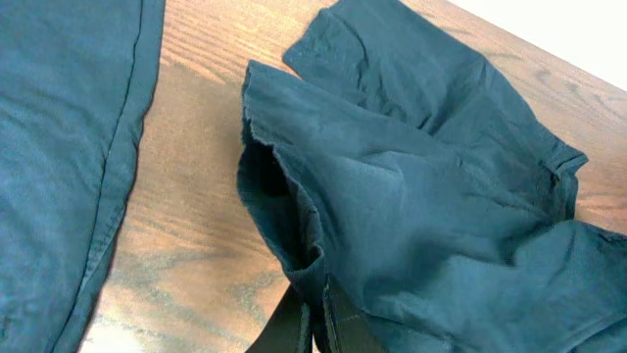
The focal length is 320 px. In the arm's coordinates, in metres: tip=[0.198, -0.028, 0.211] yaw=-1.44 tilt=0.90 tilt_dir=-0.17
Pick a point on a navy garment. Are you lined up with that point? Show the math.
Navy garment: pixel (79, 45)
Where the gripper would land if lowered straight down: (225, 300)
Error right in the image ≈ -0.169 m
Error up in the image ≈ 0.230 m
Image right, in the arm's axes = (cos(yaw), sin(yaw)) = (cos(-1.44), sin(-1.44)) = (0.130, -0.991)
Image up, in the arm's axes = (-sin(yaw), cos(yaw)) = (0.991, 0.130)
Move = error right × image right + error up × image up = -0.169 × (0.130, -0.991) + 0.230 × (0.991, 0.130) = (0.206, 0.197) m
Target = tip + move = (0.198, -0.028) + (0.206, 0.197) = (0.404, 0.169) m
Length of the move = √(0.206² + 0.197²) = 0.285 m
Lined up (within 0.02 m)? 0.285 ≥ 0.02, so no
